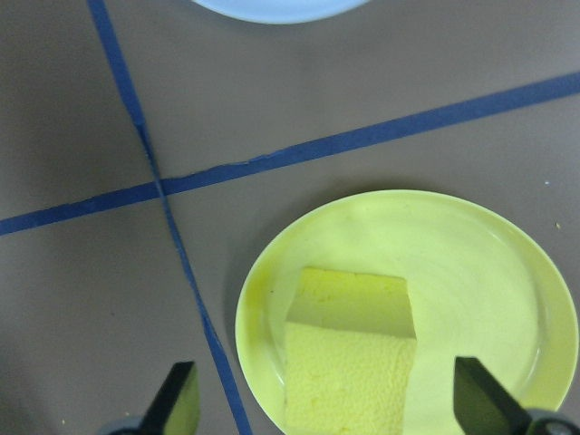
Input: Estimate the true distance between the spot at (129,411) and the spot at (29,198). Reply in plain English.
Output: Straight-line distance, the spot at (129,411) to the spot at (29,198): 6.8 inches.
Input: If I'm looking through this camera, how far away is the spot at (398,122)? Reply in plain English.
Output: From the viewpoint of this photo, the spot at (398,122) is 8.9 inches away.
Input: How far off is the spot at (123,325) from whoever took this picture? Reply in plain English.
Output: From the lens, the spot at (123,325) is about 11.6 inches away.
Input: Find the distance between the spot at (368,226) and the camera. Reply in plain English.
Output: From the lens, the spot at (368,226) is about 9.4 inches away.
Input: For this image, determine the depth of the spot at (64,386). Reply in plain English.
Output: In camera coordinates, the spot at (64,386) has a depth of 12.7 inches.
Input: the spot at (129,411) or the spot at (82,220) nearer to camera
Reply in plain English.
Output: From the camera's viewpoint, the closer of the spot at (129,411) and the spot at (82,220) is the spot at (82,220).
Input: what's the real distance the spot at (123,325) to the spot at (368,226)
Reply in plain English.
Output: Going straight from the spot at (123,325) to the spot at (368,226) covers 7.3 inches.
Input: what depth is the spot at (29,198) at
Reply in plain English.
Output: As far as I can tell, the spot at (29,198) is 10.9 inches from the camera.
